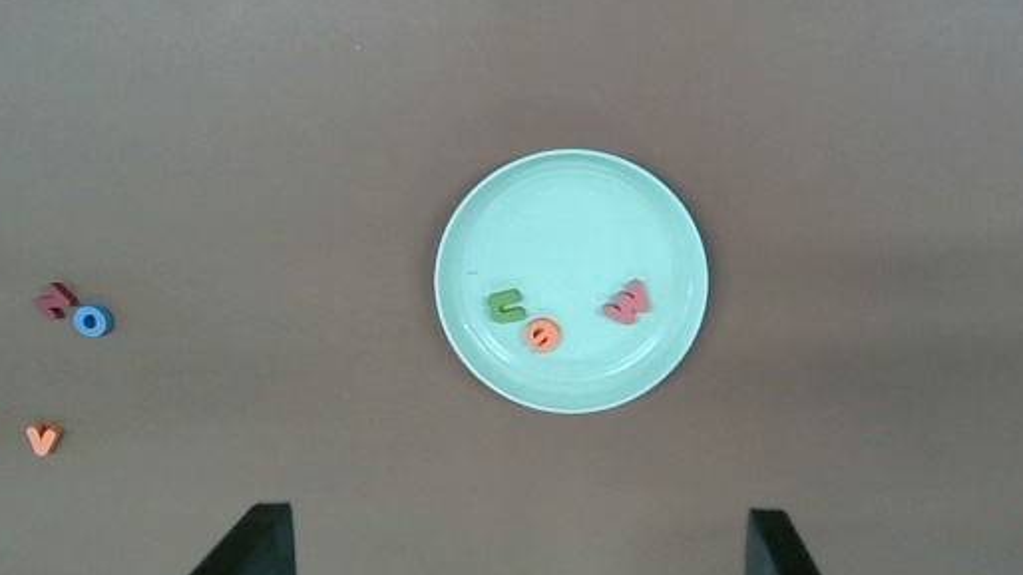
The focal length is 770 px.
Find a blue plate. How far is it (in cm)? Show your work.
Location: (566, 223)
Endpoints: (434, 281), (707, 281)
Apparent size = 707 − 434 = 273 px
Physical size ≈ 19.9 cm
Distance from the camera = focal length × physical size / apparent size = 770 × 19.9 / 273 = 56.1 cm
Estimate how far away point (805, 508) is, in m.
0.627
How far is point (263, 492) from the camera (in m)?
0.633
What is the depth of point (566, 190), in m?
0.563
